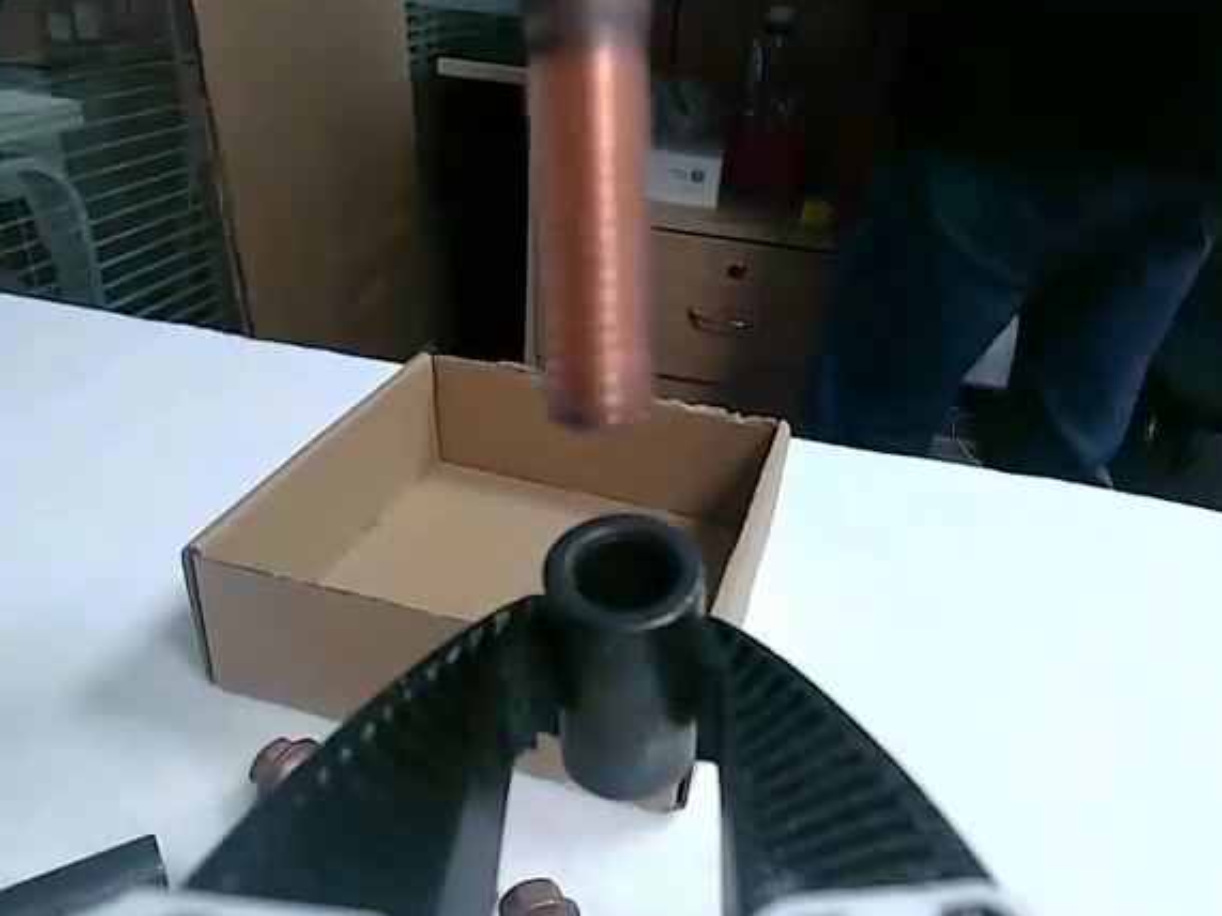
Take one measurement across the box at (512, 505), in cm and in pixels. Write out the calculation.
Actual size ≈ 21.3 cm
Opposite edges: (190, 584), (789, 438)
Size in the image = √((789 - 190)² + (584 - 438)²) = 617 px
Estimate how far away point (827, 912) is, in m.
0.078
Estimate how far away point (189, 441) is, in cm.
41.4
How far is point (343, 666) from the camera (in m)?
0.270
